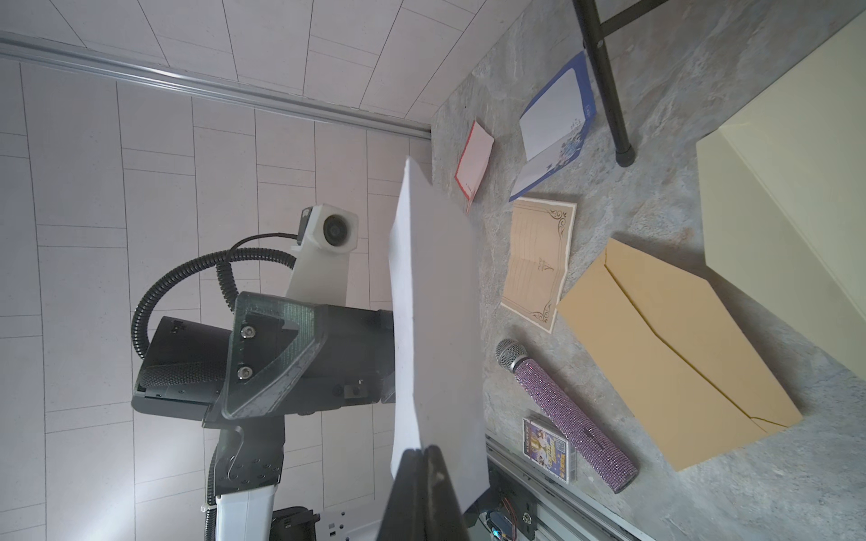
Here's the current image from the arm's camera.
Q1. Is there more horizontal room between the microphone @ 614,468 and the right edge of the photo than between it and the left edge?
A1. no

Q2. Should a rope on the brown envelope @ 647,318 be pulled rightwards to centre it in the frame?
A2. no

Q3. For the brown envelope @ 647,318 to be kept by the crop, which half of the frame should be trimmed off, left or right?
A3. left

